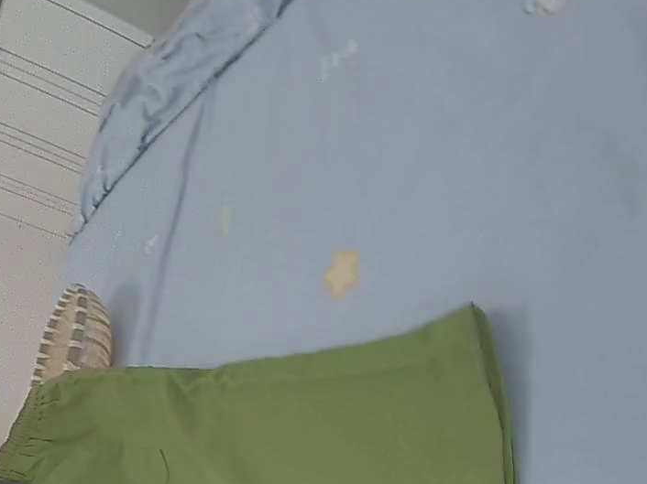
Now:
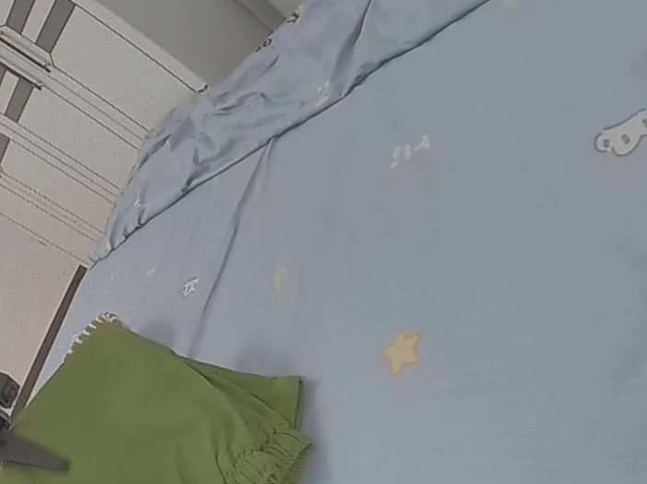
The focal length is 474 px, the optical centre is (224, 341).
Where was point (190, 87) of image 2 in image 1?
[139, 44]
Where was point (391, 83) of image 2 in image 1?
out of view
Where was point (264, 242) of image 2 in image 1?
[211, 184]
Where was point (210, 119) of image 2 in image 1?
[154, 71]
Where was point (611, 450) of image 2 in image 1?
[577, 352]
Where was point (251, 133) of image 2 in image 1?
[193, 76]
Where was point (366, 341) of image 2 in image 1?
[308, 268]
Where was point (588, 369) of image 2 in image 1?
[542, 259]
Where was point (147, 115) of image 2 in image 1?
[101, 81]
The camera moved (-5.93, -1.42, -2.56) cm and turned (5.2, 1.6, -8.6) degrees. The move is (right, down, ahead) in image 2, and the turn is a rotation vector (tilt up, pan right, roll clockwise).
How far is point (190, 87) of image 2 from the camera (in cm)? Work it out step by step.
In image 1: (139, 44)
Lens distortion: too large to triangulate
Estimated depth ≈ 139.1 cm
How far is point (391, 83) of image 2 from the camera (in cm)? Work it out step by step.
In image 1: out of view, so can't triangulate
Estimated depth ≈ 55.3 cm
